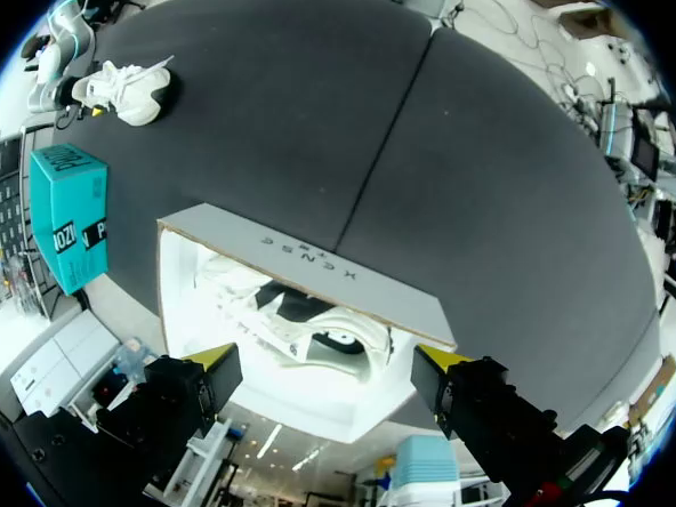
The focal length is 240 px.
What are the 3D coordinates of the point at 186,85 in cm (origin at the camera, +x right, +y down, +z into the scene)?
(-23.4, -27.0, 25.4)

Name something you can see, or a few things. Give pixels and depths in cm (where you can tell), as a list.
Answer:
- shoe (306,321): 25.9 cm
- teal box (71,212)

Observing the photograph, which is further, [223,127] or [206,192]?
[206,192]

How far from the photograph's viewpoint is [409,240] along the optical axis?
0.301m

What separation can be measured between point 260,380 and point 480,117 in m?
0.561

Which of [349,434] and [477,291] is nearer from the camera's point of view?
[477,291]

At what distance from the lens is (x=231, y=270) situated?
0.966 ft

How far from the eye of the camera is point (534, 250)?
0.904 ft

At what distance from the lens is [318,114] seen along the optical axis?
0.855 ft

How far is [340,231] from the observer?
12.19 inches

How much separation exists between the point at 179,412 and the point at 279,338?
0.709ft

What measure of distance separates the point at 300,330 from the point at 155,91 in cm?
39.1

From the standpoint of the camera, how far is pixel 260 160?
11.40 inches

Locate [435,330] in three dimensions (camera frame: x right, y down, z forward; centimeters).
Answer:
(10.8, 8.4, 24.0)

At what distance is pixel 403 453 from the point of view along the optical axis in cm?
155.3

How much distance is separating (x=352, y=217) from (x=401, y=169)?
3.40 inches

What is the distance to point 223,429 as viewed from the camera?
1.826 m

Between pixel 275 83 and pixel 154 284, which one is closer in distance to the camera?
pixel 275 83
